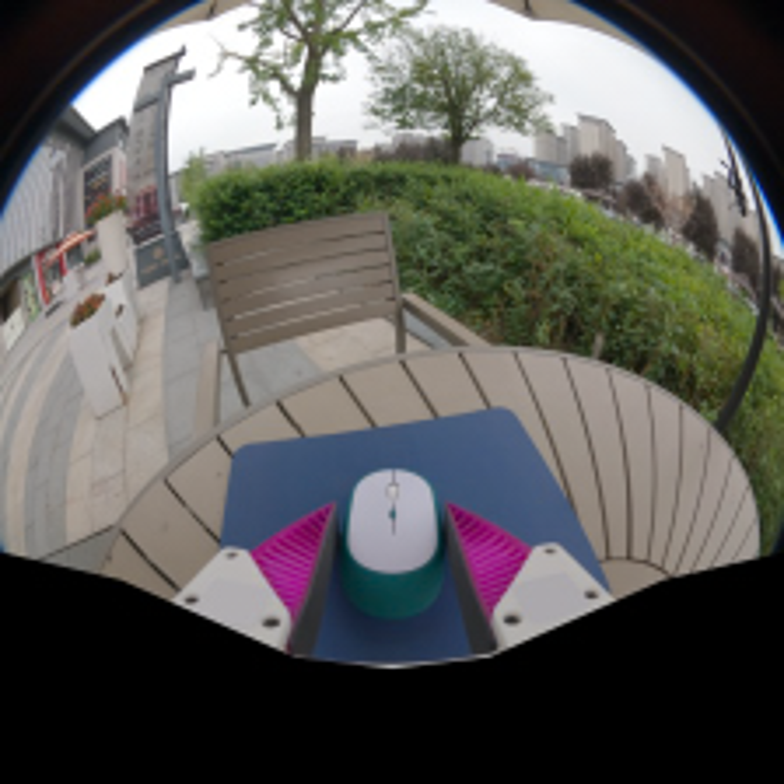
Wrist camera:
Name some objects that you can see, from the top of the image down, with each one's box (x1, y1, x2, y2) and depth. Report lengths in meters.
- brown slatted chair: [206, 214, 406, 406], 0.681 m
- blue mouse pad: [220, 410, 609, 665], 0.235 m

